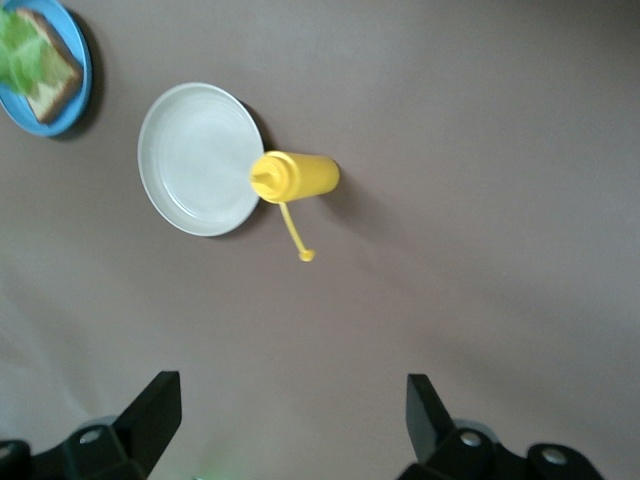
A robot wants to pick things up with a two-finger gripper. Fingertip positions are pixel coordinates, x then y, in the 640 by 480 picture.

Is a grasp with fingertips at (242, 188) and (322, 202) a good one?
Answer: Yes

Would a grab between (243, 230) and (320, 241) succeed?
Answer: No

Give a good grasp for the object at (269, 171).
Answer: [[255, 147], [307, 214]]

